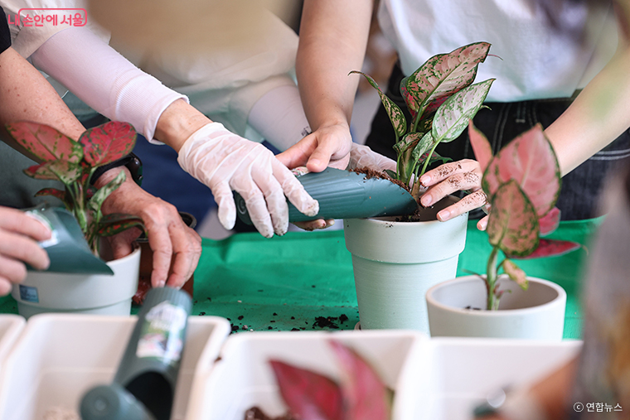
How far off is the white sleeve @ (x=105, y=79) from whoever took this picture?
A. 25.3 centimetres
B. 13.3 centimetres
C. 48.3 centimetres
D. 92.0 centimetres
D
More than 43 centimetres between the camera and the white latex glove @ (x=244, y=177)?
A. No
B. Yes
B
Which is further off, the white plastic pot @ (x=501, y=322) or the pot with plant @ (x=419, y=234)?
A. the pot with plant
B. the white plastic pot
A
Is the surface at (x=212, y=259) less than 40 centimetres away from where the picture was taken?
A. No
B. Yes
A
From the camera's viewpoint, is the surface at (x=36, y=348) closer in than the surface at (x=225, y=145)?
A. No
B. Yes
B
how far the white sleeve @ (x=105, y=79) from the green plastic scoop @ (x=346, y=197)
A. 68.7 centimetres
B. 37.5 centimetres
B
